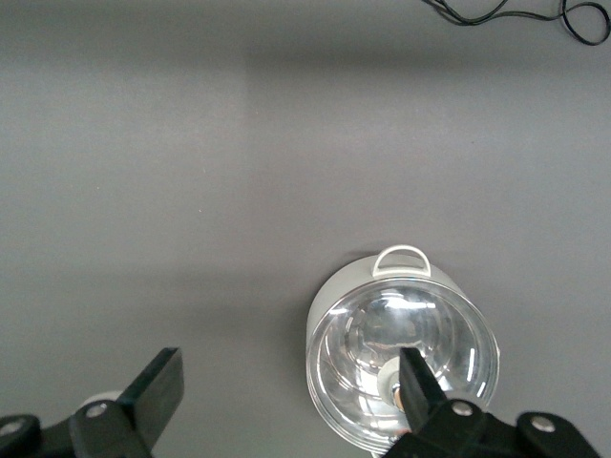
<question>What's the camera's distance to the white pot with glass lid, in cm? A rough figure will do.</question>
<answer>Approximately 56 cm.</answer>
